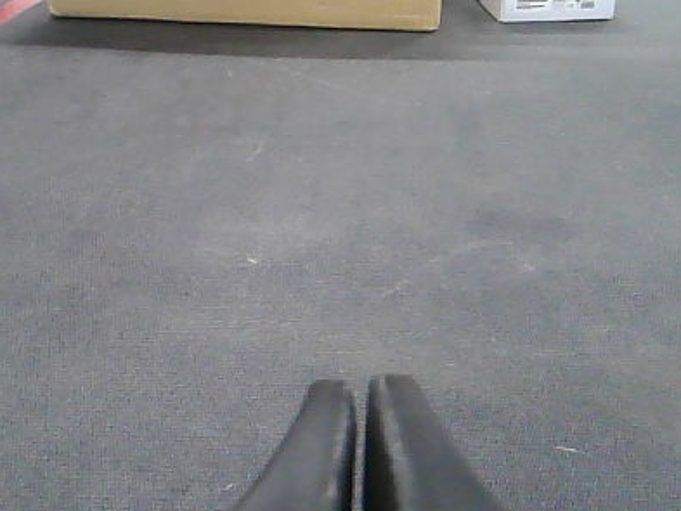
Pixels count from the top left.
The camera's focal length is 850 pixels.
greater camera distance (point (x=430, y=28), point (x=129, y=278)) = point (x=430, y=28)
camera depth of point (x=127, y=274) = 49.0 cm
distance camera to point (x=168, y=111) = 73.9 cm
